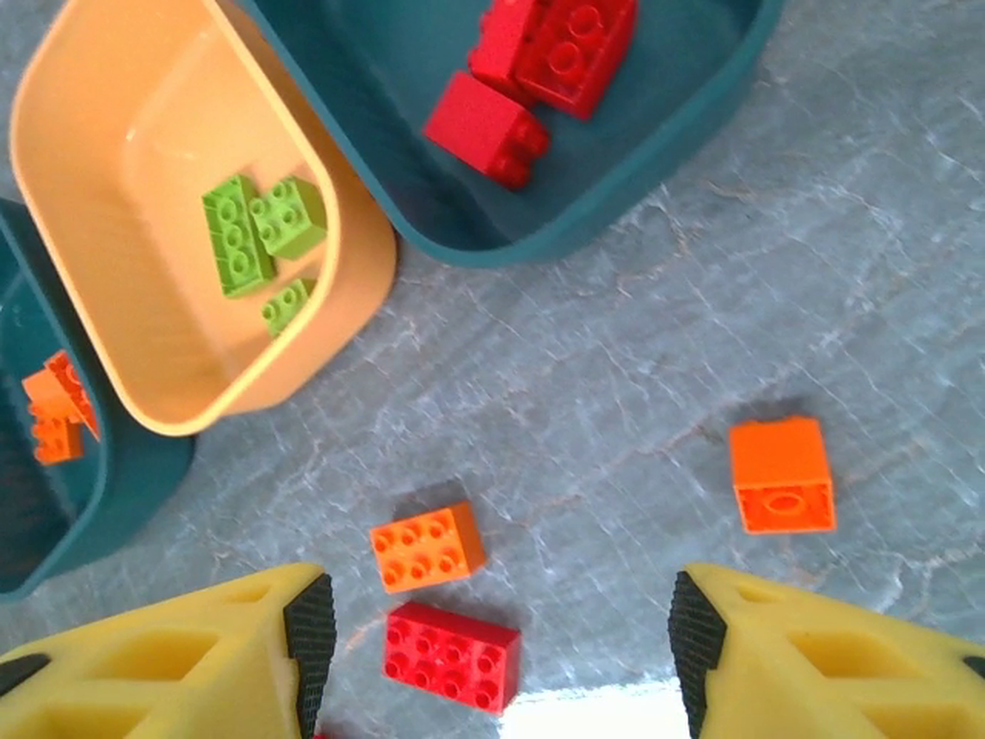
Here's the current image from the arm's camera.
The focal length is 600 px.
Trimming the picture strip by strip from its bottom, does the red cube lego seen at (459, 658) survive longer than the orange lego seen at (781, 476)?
No

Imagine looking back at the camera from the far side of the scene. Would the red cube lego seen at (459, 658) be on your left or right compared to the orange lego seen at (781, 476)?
Right

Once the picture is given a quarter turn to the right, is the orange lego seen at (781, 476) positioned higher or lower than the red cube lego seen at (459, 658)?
Lower

